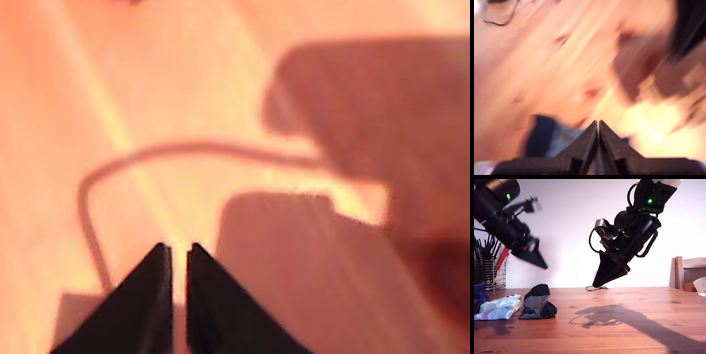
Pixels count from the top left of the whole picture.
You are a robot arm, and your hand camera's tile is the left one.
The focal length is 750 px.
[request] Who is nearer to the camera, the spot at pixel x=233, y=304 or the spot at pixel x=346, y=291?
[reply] The spot at pixel x=233, y=304.
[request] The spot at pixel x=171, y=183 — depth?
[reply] About 216 mm.
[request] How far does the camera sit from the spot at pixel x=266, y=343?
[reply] About 97 mm.
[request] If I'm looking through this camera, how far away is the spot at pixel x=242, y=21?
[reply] About 216 mm.
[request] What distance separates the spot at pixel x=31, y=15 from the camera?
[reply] About 240 mm.
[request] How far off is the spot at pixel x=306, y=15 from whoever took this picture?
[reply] About 210 mm.
